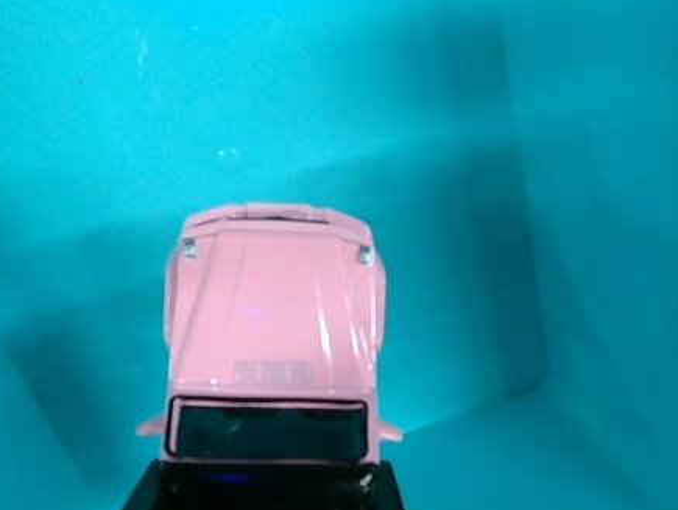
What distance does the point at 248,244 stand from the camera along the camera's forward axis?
13.8 centimetres

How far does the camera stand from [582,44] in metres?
0.191

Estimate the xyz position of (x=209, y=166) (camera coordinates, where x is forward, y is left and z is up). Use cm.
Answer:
(22.7, 4.9, 3.3)

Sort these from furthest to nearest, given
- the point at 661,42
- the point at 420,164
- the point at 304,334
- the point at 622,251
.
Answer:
the point at 420,164 → the point at 622,251 → the point at 661,42 → the point at 304,334

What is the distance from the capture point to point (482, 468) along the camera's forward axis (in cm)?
26.3

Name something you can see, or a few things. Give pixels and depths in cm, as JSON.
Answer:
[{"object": "pink jeep toy", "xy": [275, 326], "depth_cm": 13.6}, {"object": "cyan bin", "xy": [622, 209], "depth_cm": 20.0}]

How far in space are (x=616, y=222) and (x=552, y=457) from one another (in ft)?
0.363

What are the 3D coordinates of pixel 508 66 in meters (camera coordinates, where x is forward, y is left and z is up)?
(0.232, -0.064, 0.071)

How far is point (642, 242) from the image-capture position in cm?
19.6

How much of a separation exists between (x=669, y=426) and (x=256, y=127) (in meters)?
0.181

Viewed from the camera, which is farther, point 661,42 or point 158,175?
point 158,175

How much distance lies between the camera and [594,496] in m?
0.236

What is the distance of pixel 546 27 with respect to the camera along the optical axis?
20.5 cm

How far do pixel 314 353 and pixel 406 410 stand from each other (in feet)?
0.533

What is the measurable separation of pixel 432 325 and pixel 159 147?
138 millimetres

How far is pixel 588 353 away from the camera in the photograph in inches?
9.81

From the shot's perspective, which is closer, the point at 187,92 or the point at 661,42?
the point at 661,42

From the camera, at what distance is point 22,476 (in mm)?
228
